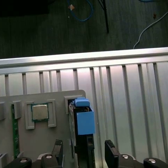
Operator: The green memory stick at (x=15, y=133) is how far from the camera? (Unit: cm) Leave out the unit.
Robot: 27.7
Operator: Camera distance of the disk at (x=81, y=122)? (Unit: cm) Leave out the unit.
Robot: 16.2
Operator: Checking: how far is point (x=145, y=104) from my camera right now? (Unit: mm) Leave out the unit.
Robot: 342
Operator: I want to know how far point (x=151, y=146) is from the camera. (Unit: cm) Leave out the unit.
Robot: 33.3
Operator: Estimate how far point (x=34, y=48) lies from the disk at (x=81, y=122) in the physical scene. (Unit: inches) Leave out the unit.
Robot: 43.3
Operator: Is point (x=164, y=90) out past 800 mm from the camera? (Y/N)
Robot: N
